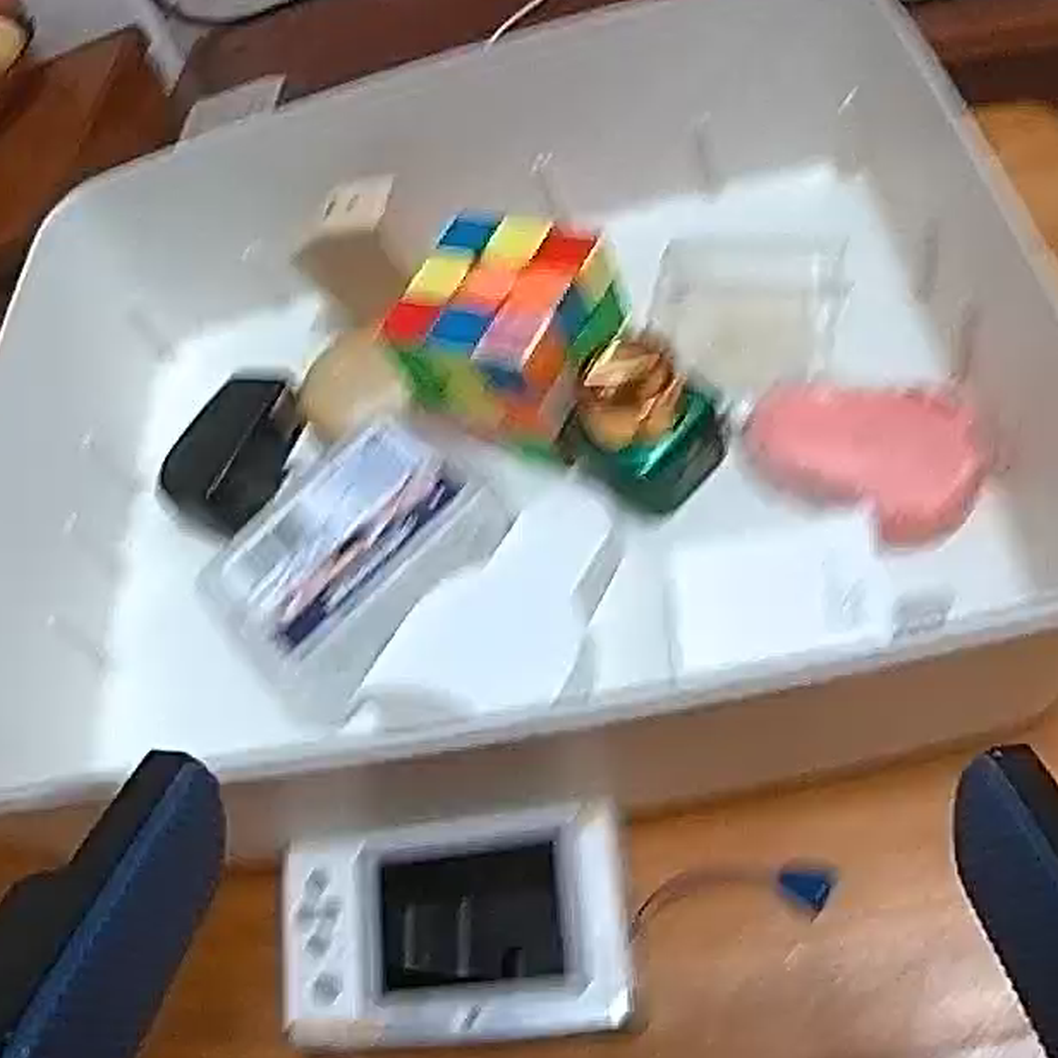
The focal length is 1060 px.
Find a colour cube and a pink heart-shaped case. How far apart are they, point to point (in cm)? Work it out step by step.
Colour cube: pixel (507, 327), depth ≈ 29.5 cm
Pink heart-shaped case: pixel (869, 452), depth ≈ 28.7 cm
Gap across the image ≈ 10.6 cm
Depth gap = 29.5 − 28.7 = 0.8 cm
Distance = √(gap across the image² + depth gap²) = √(10.6² + 0.8²) = 10.6 cm
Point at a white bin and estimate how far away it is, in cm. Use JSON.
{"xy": [545, 735], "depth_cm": 19.8}
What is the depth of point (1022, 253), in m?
0.23
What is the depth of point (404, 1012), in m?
0.22
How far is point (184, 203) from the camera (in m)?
0.36
